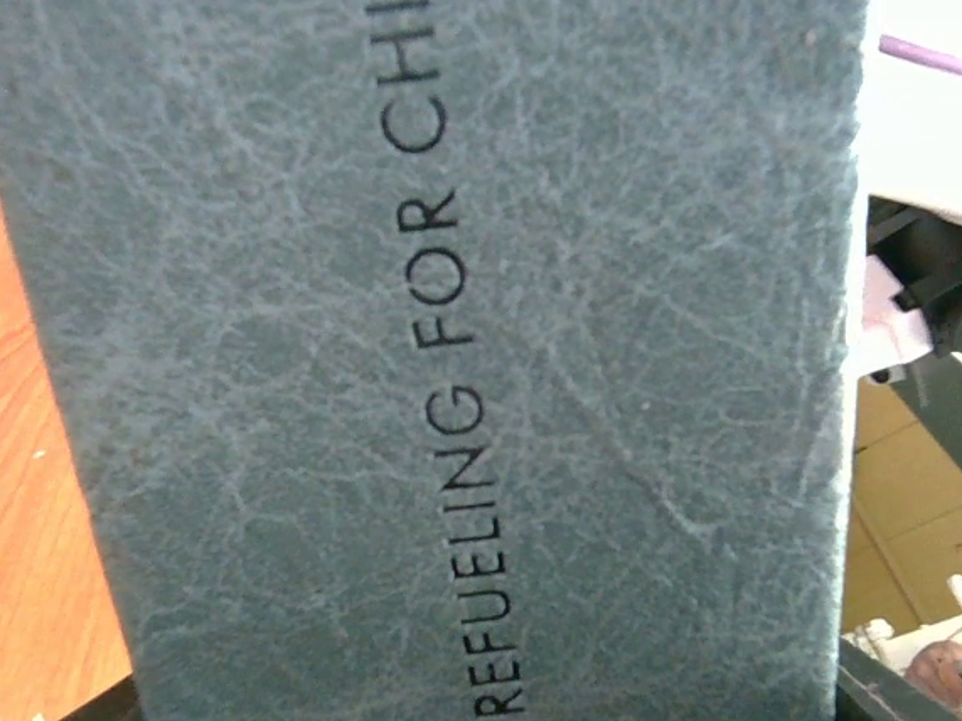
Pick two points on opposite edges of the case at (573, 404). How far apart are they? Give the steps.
Physical span ≈ 6.6 cm
Opposite edges: (59, 404), (853, 404)
Apparent span = 853 - 59 = 794 px
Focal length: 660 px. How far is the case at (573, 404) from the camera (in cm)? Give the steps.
Depth = focal length · physical span / apparent span = 660 · 6.6 / 794 = 5.5 cm
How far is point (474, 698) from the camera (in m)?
0.064
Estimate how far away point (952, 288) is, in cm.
36.3
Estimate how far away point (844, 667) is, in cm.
6.8
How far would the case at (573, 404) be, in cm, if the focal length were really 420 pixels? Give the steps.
Depth = focal length · physical span / apparent span = 420 · 6.6 / 794 = 3.5 cm
